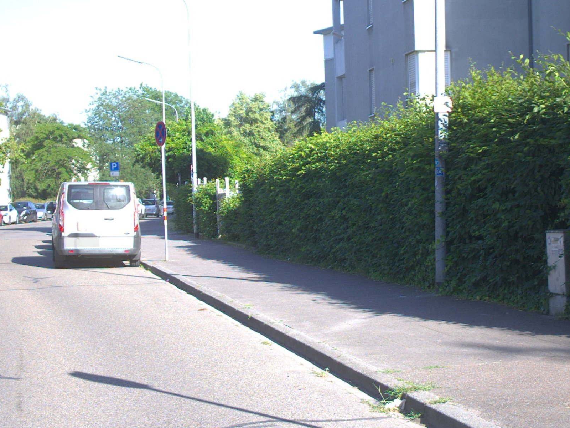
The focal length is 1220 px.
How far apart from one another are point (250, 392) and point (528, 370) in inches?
85.0

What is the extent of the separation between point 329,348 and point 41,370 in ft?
8.63

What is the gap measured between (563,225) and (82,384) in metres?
5.93

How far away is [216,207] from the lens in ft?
128

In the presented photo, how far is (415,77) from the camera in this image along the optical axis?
112 feet

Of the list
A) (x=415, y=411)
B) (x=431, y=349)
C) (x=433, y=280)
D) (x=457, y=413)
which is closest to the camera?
(x=457, y=413)

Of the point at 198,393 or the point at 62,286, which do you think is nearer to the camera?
the point at 198,393

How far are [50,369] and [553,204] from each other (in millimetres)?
5752

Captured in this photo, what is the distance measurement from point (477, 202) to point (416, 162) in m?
2.28

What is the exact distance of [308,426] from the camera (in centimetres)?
818

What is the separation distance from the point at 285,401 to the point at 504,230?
6.07 metres

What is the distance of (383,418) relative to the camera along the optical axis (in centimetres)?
837

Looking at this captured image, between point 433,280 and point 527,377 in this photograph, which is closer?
point 527,377

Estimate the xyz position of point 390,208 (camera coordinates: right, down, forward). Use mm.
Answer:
(1617, -88, 18750)

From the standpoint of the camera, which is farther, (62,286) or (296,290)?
(62,286)

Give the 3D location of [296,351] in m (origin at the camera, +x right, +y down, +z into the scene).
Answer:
(0.12, 1.36, 12.18)

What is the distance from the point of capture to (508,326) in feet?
40.3

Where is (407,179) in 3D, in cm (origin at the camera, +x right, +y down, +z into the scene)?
(182, -51, 1812)

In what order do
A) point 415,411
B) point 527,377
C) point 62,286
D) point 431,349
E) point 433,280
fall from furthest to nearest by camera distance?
1. point 62,286
2. point 433,280
3. point 431,349
4. point 527,377
5. point 415,411

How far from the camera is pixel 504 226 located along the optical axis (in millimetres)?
14580

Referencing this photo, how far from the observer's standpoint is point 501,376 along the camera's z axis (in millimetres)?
9149

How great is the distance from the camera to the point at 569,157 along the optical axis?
12.6m

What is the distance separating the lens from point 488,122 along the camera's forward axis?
1541 cm
